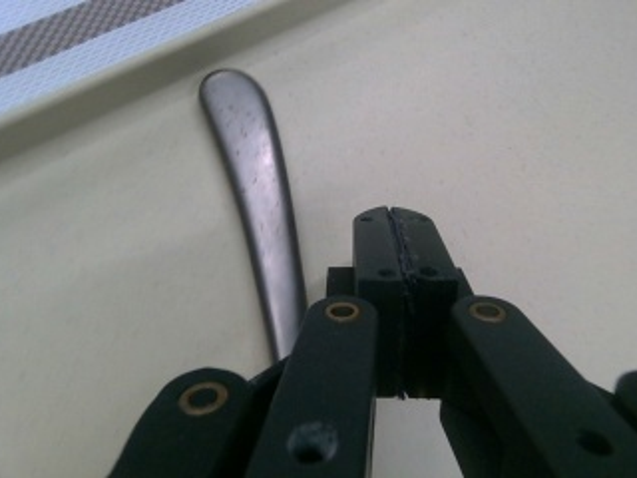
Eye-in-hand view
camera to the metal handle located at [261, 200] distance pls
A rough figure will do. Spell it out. twelve centimetres
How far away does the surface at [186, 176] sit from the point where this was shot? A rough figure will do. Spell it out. twelve centimetres
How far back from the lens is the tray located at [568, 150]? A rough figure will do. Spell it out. fourteen centimetres
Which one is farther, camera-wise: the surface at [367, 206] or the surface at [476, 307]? the surface at [367, 206]
